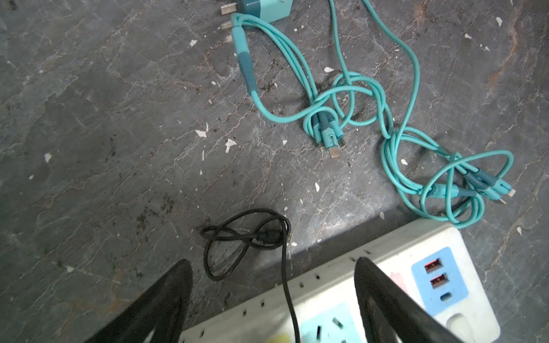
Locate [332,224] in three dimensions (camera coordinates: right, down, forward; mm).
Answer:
(48, 49, 160)

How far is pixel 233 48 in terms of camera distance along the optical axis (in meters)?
0.170

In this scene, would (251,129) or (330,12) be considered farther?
(330,12)

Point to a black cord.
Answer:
(246,235)

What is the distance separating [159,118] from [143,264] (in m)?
0.105

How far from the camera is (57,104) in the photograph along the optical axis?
0.148 metres

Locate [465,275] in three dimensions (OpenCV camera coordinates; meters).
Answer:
(0.135, 0.075, 0.135)

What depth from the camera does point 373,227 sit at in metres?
0.164

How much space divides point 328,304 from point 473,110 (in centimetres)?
22.2

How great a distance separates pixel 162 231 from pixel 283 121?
0.396ft

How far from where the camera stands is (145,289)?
0.456 feet

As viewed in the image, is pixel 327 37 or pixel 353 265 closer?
pixel 353 265

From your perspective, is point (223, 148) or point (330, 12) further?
point (330, 12)

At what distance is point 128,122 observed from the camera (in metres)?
0.152

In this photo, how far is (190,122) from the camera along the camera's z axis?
15.7 centimetres

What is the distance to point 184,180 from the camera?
0.151 m

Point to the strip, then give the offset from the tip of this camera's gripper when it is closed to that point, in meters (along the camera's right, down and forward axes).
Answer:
(323,282), offset (0.034, 0.025, 0.036)

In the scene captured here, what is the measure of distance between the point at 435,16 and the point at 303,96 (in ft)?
0.556

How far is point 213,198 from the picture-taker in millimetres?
152
